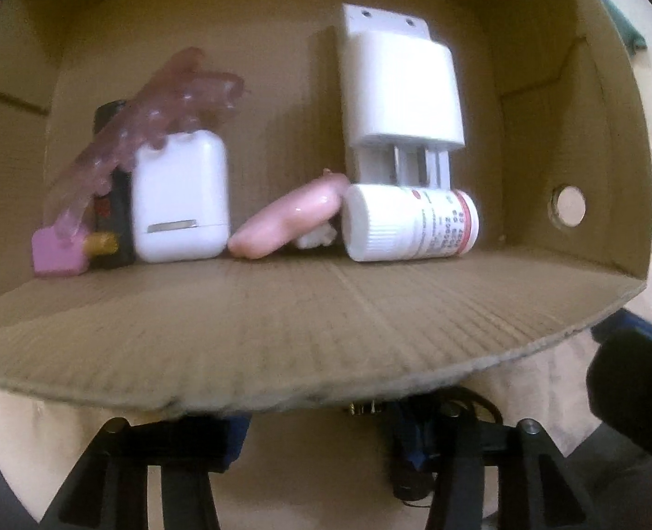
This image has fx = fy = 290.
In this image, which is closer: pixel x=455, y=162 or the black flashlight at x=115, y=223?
The black flashlight at x=115, y=223.
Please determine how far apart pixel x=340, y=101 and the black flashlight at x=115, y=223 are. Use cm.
11 cm.
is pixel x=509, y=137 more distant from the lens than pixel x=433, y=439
Yes.
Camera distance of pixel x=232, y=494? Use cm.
9 cm.
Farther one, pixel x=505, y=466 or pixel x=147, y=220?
Pixel x=147, y=220.
